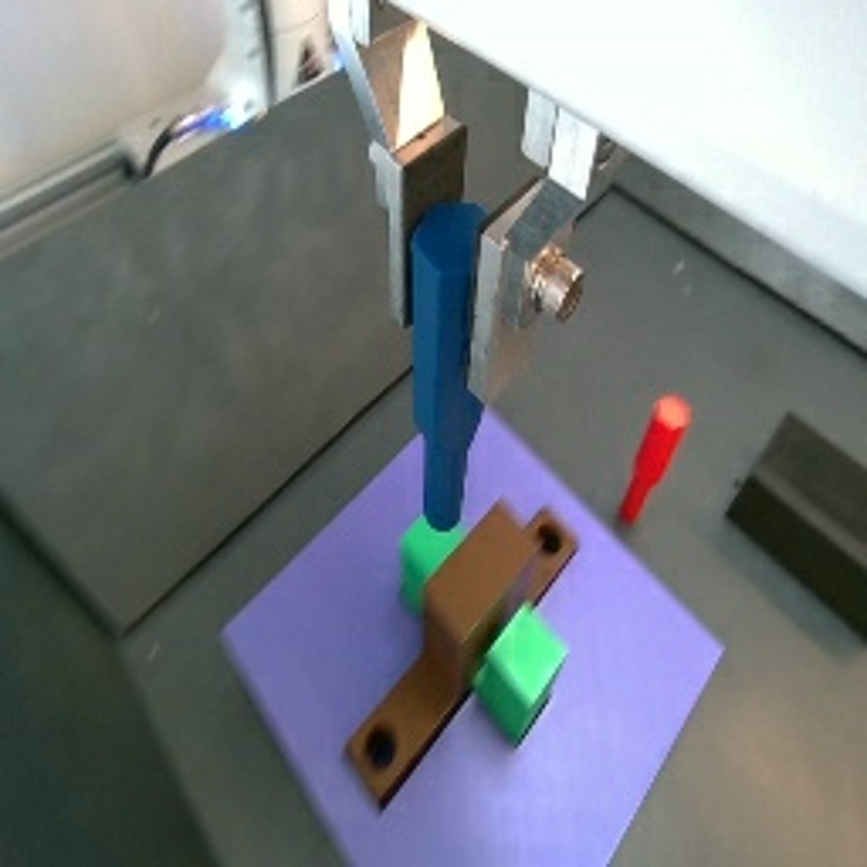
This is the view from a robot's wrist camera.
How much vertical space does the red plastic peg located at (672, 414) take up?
In this pose, the height of the red plastic peg located at (672, 414) is 10.0 cm.
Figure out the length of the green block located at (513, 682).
Along its longest axis, the green block located at (513, 682) measures 6.0 cm.
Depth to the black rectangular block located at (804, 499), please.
The black rectangular block located at (804, 499) lies at roughly 44.4 cm from the camera.
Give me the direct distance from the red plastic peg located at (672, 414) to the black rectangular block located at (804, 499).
The distance separating the red plastic peg located at (672, 414) and the black rectangular block located at (804, 499) is roughly 17.9 cm.
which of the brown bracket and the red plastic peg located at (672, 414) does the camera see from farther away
Ranking the brown bracket and the red plastic peg located at (672, 414) by depth, the farther comes out as the red plastic peg.
